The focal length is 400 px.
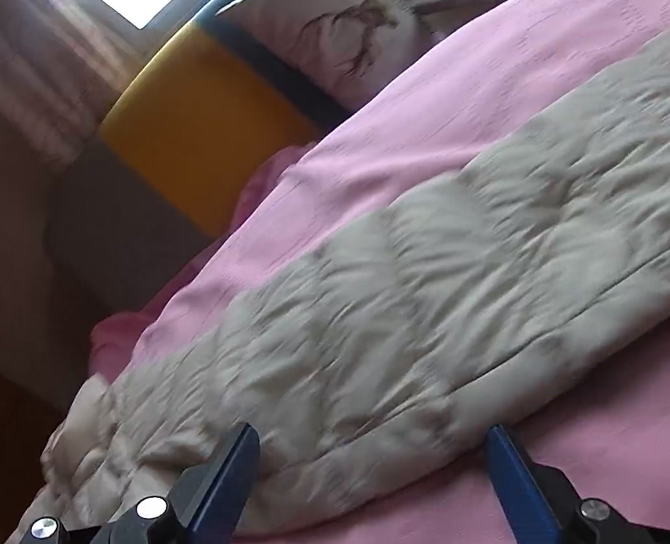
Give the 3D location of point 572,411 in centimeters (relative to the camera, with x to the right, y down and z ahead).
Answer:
(7.6, 4.3, 10.8)

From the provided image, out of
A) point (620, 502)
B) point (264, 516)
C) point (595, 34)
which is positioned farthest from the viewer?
point (595, 34)

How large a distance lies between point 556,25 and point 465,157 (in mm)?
155

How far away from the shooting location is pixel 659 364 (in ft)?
0.307

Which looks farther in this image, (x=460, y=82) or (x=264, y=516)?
(x=460, y=82)

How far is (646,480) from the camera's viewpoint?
0.247ft

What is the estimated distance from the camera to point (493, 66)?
0.249m

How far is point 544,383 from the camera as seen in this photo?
0.352 ft

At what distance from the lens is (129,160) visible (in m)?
0.939

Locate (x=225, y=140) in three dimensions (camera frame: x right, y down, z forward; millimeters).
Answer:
(-273, -333, 951)

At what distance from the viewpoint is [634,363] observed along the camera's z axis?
0.101 meters

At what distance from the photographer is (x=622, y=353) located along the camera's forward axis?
10.6cm

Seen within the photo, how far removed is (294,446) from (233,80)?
0.969 metres

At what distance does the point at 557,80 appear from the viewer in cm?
18.7

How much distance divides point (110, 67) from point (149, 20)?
0.266 metres

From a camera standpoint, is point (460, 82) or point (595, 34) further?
point (460, 82)

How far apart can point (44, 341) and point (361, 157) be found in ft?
5.242

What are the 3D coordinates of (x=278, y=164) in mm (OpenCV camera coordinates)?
(-129, -247, 899)

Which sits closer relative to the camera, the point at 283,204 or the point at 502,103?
the point at 502,103

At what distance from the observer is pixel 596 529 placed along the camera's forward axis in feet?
0.183

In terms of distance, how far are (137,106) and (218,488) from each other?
1.075 meters

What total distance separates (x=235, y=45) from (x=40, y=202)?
838mm

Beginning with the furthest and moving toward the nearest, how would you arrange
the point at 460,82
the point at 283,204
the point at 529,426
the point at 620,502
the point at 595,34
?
the point at 283,204
the point at 460,82
the point at 595,34
the point at 529,426
the point at 620,502
